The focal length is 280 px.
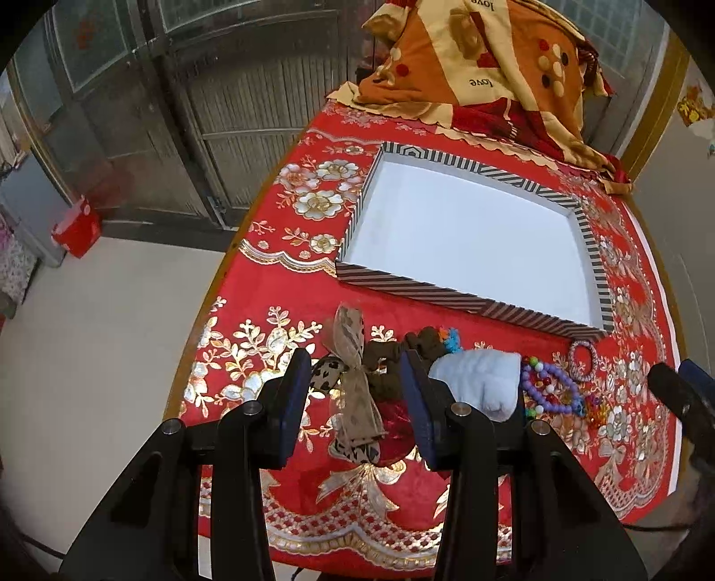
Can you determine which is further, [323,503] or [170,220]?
[170,220]

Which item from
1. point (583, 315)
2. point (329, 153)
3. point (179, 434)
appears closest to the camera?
point (179, 434)

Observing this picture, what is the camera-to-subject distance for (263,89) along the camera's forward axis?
69.3cm

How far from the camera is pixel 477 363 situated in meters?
0.172

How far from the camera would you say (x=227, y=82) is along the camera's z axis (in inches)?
26.24

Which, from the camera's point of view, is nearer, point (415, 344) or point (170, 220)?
point (415, 344)

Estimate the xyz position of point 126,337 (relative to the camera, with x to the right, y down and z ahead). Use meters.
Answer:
(-1.213, 0.240, 1.082)

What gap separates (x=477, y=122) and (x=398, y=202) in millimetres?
310

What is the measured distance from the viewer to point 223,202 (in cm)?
123.7

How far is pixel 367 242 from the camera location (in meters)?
0.307

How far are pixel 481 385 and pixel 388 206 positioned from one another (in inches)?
9.73

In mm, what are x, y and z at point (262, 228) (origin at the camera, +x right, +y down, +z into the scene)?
(-108, -75, 306)

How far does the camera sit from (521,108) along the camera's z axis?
43.2 centimetres

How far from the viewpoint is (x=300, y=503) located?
18.2cm

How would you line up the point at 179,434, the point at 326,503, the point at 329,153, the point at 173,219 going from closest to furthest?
the point at 179,434 → the point at 326,503 → the point at 329,153 → the point at 173,219

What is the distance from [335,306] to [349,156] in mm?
257

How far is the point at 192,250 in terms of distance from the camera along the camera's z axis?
1328 millimetres

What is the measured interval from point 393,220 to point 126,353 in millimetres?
1478

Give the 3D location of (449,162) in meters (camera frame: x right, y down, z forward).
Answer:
(0.139, -0.188, 0.352)

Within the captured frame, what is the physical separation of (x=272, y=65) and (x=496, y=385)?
3.129 ft

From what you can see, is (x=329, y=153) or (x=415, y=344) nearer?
(x=415, y=344)

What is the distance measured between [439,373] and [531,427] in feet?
0.412

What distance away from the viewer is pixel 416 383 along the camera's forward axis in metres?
0.094
